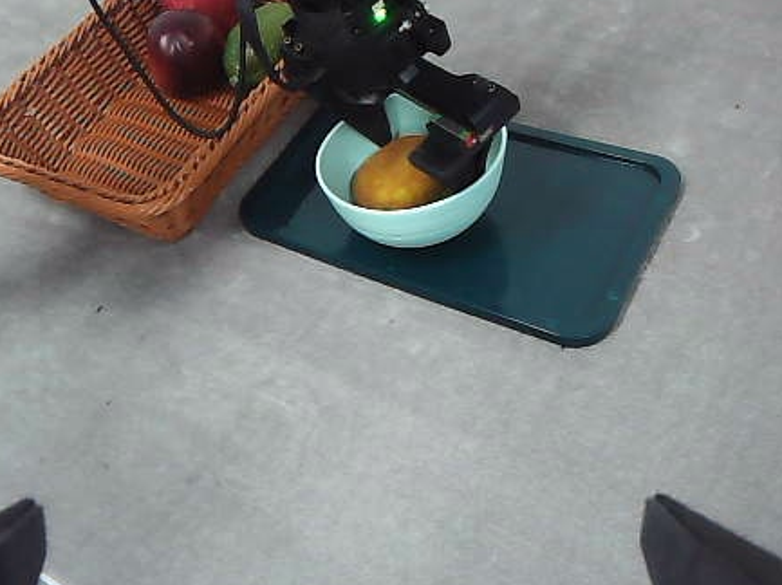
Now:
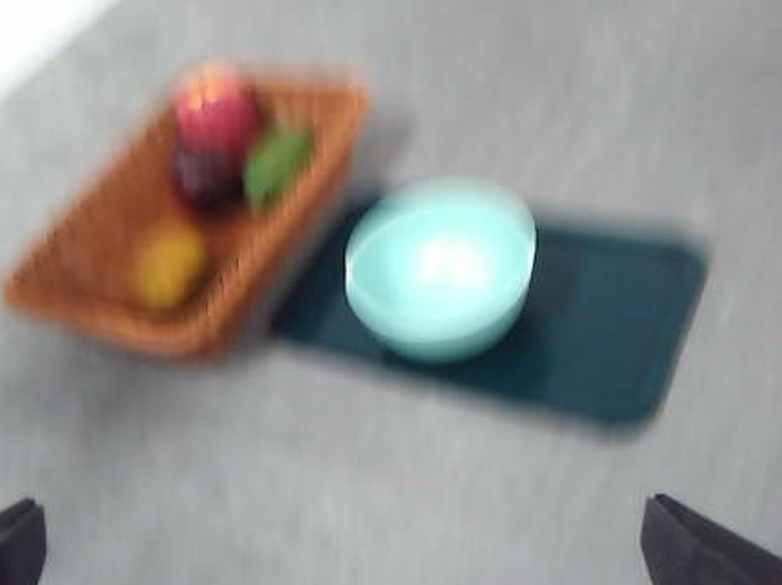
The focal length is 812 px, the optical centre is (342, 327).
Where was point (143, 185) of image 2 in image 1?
[117, 45]
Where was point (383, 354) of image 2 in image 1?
[352, 242]
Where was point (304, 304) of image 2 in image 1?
[277, 185]
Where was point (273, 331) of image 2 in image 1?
[245, 208]
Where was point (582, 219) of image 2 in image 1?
[566, 127]
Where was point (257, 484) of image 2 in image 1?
[212, 362]
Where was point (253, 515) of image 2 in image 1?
[206, 391]
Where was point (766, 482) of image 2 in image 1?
[710, 400]
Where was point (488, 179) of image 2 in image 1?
hidden
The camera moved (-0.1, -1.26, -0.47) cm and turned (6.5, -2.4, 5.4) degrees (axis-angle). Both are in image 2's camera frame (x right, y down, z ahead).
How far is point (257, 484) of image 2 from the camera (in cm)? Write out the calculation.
Same point in image 1: (212, 362)
Lens distortion: small
With the camera's turn undone = (212, 362) rotated by (-6.5, 2.4, -5.4) degrees = (254, 465)
Parallax in y = 465 - 484 = -19 px
Pixels from centre = 465 - 327 = 138 px
Depth = (focal length * move down - pixels from centre * move ahead) / parallax = (812 * (-1.26) - 138 * (-0.47)) / (-19) = (-1023.12 - (-64.86)) / (-19) = -958.26 / (-19) = 50.4 cm
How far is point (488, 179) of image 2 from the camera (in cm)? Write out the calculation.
Same point in image 1: hidden, so can't triangulate
Estimated depth ≈ 63.0 cm
